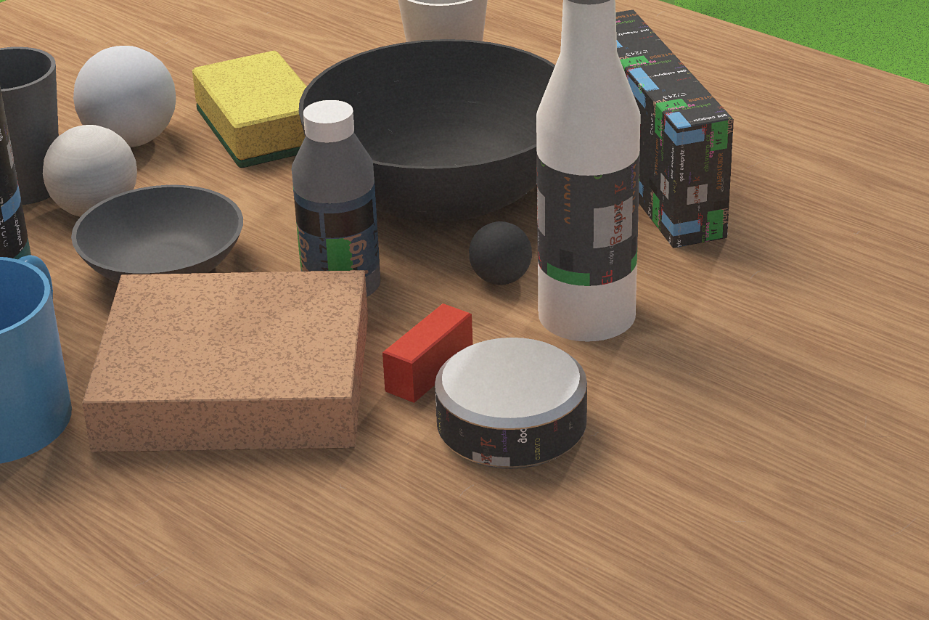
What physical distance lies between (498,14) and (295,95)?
25.3 centimetres

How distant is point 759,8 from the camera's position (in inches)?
120.23

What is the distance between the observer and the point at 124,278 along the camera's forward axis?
45.47 inches

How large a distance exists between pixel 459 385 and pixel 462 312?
0.081 meters

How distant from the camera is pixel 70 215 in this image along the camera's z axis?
1290 mm

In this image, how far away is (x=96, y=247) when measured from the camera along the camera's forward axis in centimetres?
122.6

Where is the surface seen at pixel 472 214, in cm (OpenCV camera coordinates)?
(0.5, -6.2, 123.5)

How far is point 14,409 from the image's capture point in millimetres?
1049

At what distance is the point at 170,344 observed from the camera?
1.094 meters

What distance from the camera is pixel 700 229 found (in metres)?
1.230

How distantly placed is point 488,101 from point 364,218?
21.5 centimetres

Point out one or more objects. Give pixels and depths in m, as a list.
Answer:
- ball (88, 168): 1.245 m
- block (425, 351): 1.092 m

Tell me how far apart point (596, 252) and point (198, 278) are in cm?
24.3

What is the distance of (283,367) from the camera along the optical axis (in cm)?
107.1

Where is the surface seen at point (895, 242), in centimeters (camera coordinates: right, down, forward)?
(28.0, -4.4, 122.9)

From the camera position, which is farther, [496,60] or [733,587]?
[496,60]
